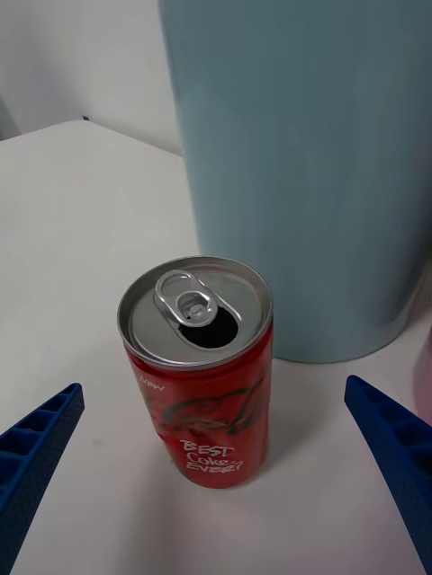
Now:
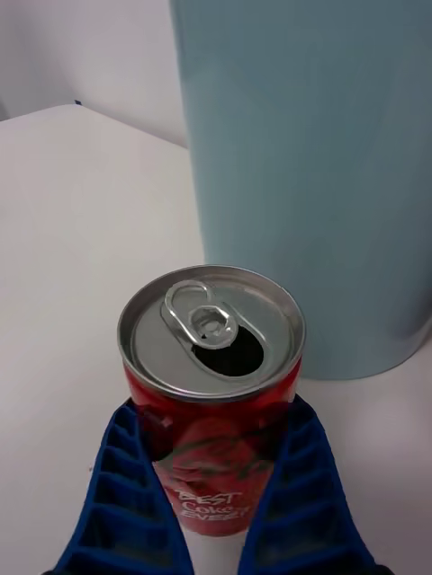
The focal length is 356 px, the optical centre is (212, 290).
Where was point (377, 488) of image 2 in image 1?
[356, 455]
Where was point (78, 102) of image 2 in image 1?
[86, 118]
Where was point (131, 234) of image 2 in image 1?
[135, 237]
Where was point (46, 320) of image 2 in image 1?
[57, 314]
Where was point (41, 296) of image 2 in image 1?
[52, 294]
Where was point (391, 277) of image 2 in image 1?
[362, 262]
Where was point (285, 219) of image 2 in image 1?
[266, 212]
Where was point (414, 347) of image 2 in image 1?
[394, 332]
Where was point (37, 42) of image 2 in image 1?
[47, 63]
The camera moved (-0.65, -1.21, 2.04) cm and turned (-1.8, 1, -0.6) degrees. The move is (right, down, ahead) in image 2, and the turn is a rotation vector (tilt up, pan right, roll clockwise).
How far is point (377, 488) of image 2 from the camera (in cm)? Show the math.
Match in image 1: (356, 455)
Lens distortion: too large to triangulate
Estimated depth ≈ 15.9 cm
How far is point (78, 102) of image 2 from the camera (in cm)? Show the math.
Match in image 1: (86, 118)
Lens distortion: small
Without the rotation = (86, 118) rotated by (1.8, -1, 0.6) degrees = (79, 101)
Disparity in x = 79 - 78 = 1 px, too small to triangulate
Estimated depth ≈ 66.1 cm
